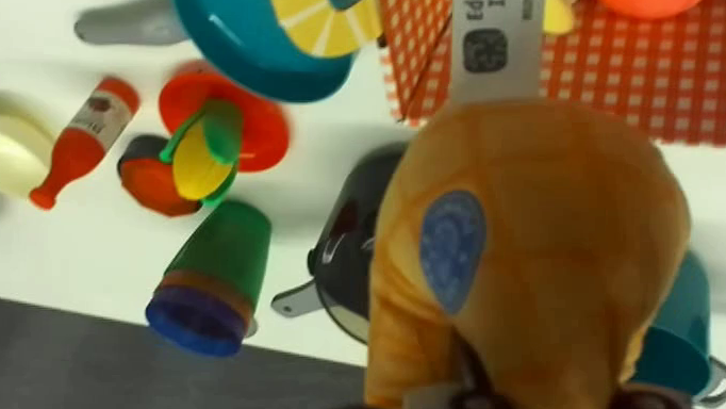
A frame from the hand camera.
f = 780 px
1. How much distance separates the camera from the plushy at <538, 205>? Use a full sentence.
Relative to the camera, the plushy at <538, 205> sits at a depth of 5.9 inches.
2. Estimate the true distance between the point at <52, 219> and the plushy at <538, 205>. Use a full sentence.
distance from the point at <52, 219> to the plushy at <538, 205> is roughly 27.5 inches
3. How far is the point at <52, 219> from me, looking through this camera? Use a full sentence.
The camera is separated from the point at <52, 219> by 30.0 inches.
